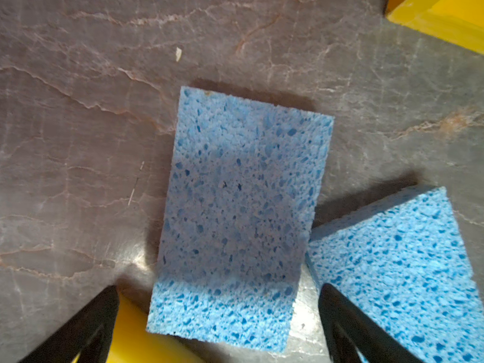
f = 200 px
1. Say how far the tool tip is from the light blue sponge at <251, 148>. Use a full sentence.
The light blue sponge at <251, 148> sits 69 mm from the gripper's fingertips.
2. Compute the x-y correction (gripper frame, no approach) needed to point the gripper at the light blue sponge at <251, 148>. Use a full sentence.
In the end effector's frame, pointing the fingers straight at the light blue sponge at <251, 148> calls for a shift of 18 mm to the right and 55 mm up.
